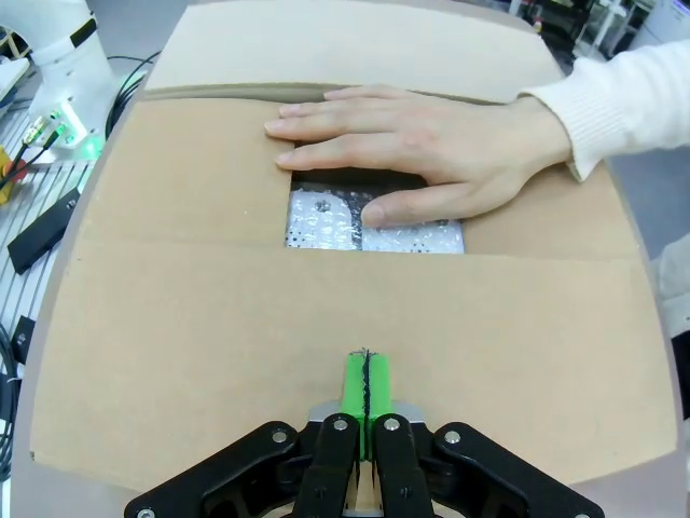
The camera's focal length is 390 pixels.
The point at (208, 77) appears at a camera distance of 24 centimetres.
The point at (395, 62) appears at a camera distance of 26 centimetres.
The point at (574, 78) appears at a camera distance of 22 centimetres.
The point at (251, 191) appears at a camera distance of 21 centimetres.
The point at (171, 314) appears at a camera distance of 16 centimetres.
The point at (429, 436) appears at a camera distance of 10 centimetres.
